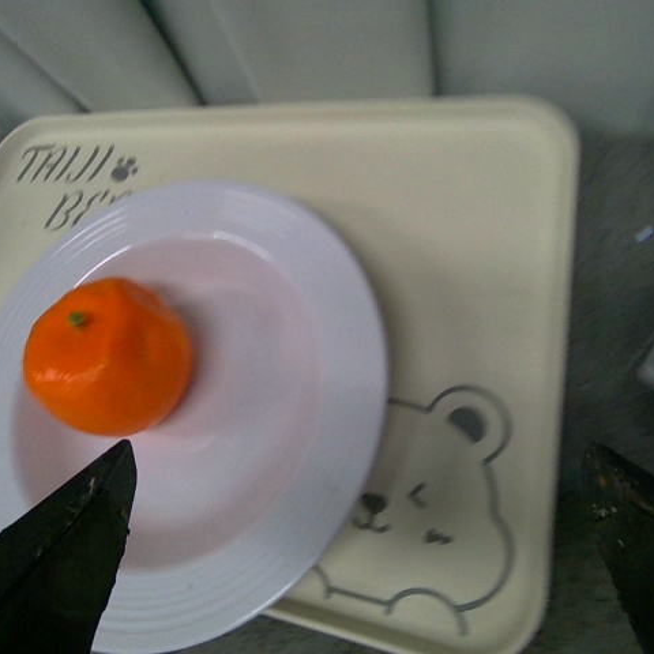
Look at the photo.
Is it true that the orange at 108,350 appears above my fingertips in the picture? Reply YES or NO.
YES.
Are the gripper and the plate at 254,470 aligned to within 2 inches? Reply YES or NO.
NO
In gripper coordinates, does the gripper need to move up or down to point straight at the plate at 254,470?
It's down.
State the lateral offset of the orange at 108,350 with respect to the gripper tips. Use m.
Close to 0.092 meters to the left.
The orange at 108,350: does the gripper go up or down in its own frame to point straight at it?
Shift down.
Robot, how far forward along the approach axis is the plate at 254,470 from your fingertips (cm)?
That'd be 11.6 centimeters.
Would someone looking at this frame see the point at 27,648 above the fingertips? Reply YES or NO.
NO.
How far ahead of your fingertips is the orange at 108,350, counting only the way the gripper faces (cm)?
Roughly 12.3 centimeters.
